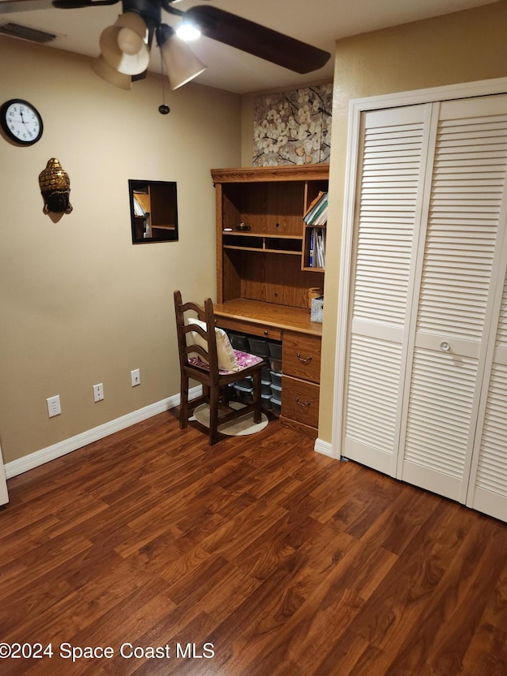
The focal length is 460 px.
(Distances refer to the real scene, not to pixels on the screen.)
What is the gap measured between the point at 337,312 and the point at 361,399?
1.78 ft

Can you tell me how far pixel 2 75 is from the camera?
2315 mm

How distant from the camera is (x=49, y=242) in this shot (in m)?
2.64

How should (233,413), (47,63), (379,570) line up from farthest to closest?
(233,413) > (47,63) > (379,570)

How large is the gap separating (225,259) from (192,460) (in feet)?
5.43

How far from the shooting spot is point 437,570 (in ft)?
6.71

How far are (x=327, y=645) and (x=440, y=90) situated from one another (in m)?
2.39

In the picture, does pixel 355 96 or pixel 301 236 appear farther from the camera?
pixel 301 236

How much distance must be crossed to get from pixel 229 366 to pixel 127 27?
2.10m

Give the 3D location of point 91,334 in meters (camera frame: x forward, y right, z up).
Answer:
(2.97, -1.05, 0.02)

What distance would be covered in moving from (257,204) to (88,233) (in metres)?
1.43

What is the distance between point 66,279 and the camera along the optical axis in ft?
9.08

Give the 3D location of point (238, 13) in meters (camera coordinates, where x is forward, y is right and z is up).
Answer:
(2.08, -0.07, 1.48)

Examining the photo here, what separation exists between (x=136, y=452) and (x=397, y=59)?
2.65 meters

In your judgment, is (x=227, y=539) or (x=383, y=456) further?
(x=383, y=456)

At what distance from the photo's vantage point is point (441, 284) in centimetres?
230

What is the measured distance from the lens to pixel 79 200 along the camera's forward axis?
2748 mm

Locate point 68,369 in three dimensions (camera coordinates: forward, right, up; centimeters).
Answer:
(288, -116, -20)

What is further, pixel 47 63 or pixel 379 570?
pixel 47 63

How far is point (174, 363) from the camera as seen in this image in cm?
357

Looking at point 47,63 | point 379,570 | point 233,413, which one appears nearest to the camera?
point 379,570

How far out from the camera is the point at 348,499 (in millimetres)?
2526

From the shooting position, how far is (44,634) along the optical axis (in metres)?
1.75
